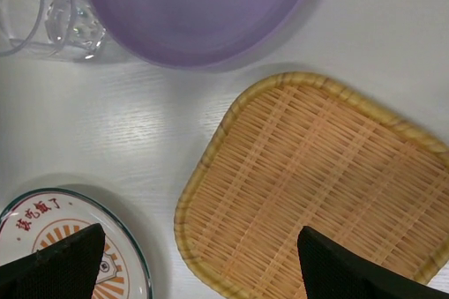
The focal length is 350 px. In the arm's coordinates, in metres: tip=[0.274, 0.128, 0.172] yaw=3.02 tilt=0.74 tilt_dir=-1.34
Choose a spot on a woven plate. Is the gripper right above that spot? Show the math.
Woven plate: at (303, 153)
Where the gripper would land: (261, 179)
Error right in the picture ≈ 0.033 m
Error up in the picture ≈ 0.023 m
Picture right, in the arm's axes = (cos(yaw), sin(yaw)) = (cos(3.02), sin(3.02)) = (-0.993, 0.121)
Picture up, in the arm's axes = (-sin(yaw), cos(yaw)) = (-0.121, -0.993)
Move = error right · picture right + error up · picture up = 0.033 · (-0.993, 0.121) + 0.023 · (-0.121, -0.993) = (-0.036, -0.019) m
New position = tip + move = (0.274, 0.128) + (-0.036, -0.019) = (0.238, 0.109) m
Distance to move = √((-0.036)² + (-0.019)²) = 0.041 m
Lined up (within 0.02 m)? 0.041 ≥ 0.02, so no
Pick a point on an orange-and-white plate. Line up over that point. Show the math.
Orange-and-white plate: at (43, 216)
Where the gripper would land: (261, 179)
Error right in the picture ≈ -0.227 m
Error up in the picture ≈ -0.051 m
Picture right, in the arm's axes = (cos(yaw), sin(yaw)) = (cos(3.02), sin(3.02)) = (-0.993, 0.121)
Picture up, in the arm's axes = (-sin(yaw), cos(yaw)) = (-0.121, -0.993)
Move = error right · picture right + error up · picture up = -0.227 · (-0.993, 0.121) + (-0.051) · (-0.121, -0.993) = (0.232, 0.023) m
New position = tip + move = (0.274, 0.128) + (0.232, 0.023) = (0.506, 0.151) m
Distance to move = √(0.232² + 0.023²) = 0.233 m
Lined up before the move (within 0.02 m)? 0.233 ≥ 0.02, so no
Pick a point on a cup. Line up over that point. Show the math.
Cup: at (20, 10)
Where the gripper would land: (261, 179)
Error right in the picture ≈ -0.237 m
Error up in the picture ≈ 0.154 m
Picture right, in the arm's axes = (cos(yaw), sin(yaw)) = (cos(3.02), sin(3.02)) = (-0.993, 0.121)
Picture up, in the arm's axes = (-sin(yaw), cos(yaw)) = (-0.121, -0.993)
Move = error right · picture right + error up · picture up = -0.237 · (-0.993, 0.121) + 0.154 · (-0.121, -0.993) = (0.217, -0.182) m
New position = tip + move = (0.274, 0.128) + (0.217, -0.182) = (0.491, -0.054) m
Distance to move = √(0.217² + (-0.182)²) = 0.283 m
Lined up before the move (within 0.02 m)? 0.283 ≥ 0.02, so no
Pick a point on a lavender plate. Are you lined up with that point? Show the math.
Lavender plate: at (179, 23)
Where the gripper would land: (261, 179)
Error right in the picture ≈ -0.073 m
Error up in the picture ≈ 0.129 m
Picture right, in the arm's axes = (cos(yaw), sin(yaw)) = (cos(3.02), sin(3.02)) = (-0.993, 0.121)
Picture up, in the arm's axes = (-sin(yaw), cos(yaw)) = (-0.121, -0.993)
Move = error right · picture right + error up · picture up = -0.073 · (-0.993, 0.121) + 0.129 · (-0.121, -0.993) = (0.057, -0.137) m
New position = tip + move = (0.274, 0.128) + (0.057, -0.137) = (0.331, -0.009) m
Distance to move = √(0.057² + (-0.137)²) = 0.148 m
Lined up (within 0.02 m)? 0.148 ≥ 0.02, so no
